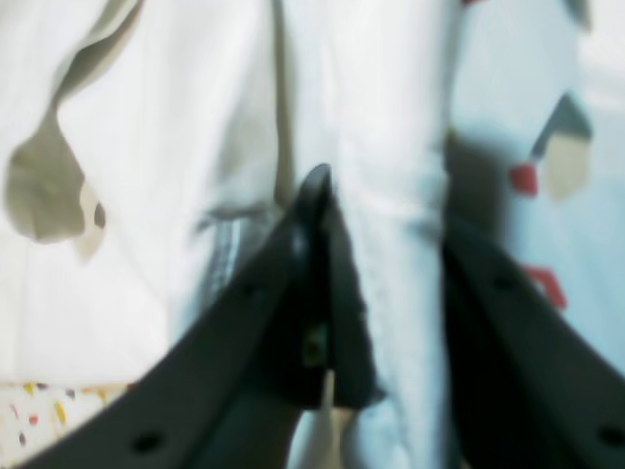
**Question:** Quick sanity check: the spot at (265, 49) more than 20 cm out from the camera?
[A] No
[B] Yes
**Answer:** A

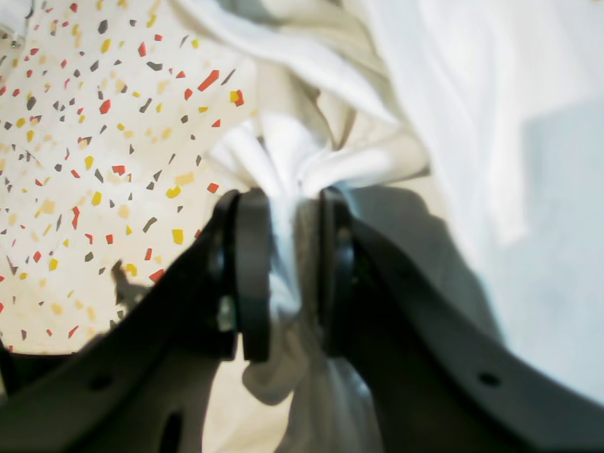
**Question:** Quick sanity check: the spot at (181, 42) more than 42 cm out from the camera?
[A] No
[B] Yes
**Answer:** A

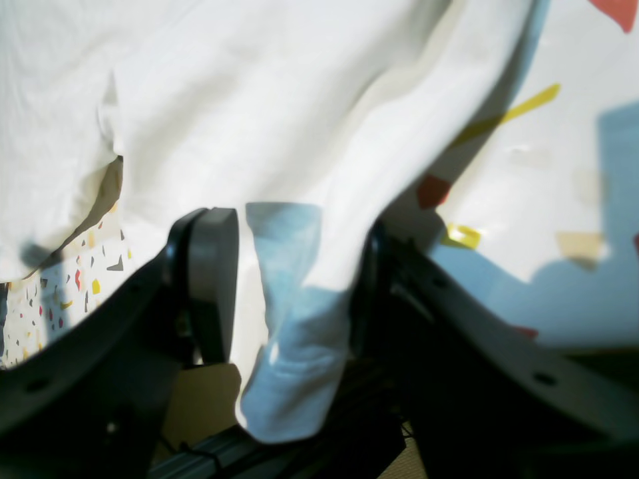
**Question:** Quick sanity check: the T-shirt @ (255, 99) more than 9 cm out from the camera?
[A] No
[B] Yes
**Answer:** B

